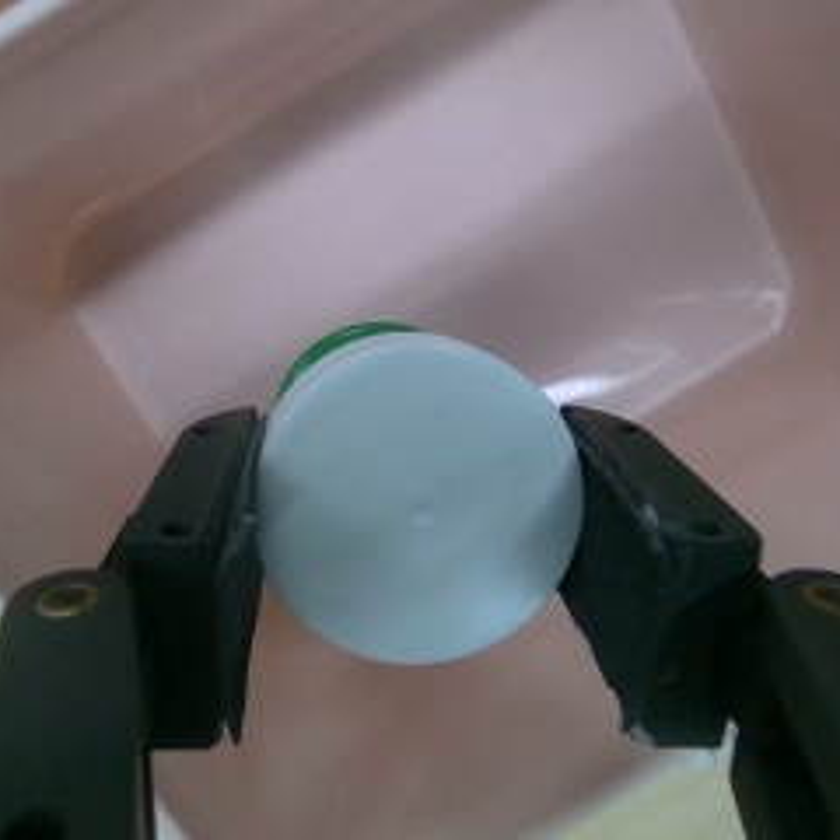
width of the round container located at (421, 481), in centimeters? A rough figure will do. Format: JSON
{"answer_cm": 4}

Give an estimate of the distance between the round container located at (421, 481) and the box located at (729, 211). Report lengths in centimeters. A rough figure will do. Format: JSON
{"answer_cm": 21}

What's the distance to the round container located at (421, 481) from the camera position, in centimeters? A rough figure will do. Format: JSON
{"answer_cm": 9}

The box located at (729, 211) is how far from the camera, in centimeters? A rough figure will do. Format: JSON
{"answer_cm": 24}

